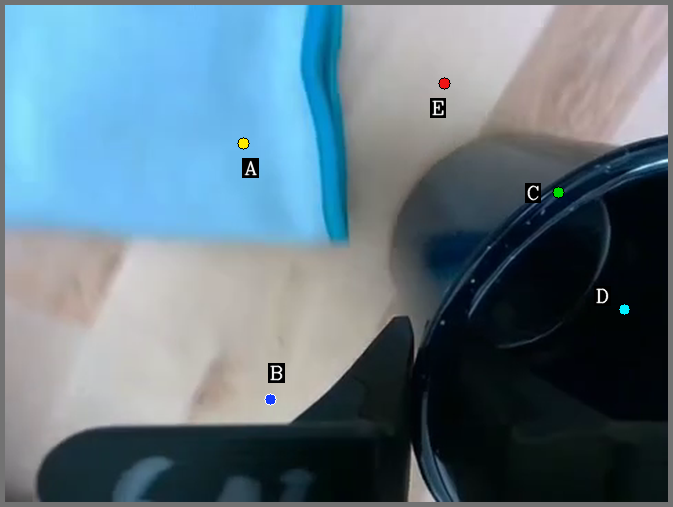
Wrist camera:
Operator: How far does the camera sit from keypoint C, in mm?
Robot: approximately 74 mm
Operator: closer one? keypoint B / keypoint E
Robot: keypoint E
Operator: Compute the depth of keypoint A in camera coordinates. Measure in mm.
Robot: approximately 130 mm
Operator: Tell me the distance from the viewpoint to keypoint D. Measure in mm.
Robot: approximately 142 mm
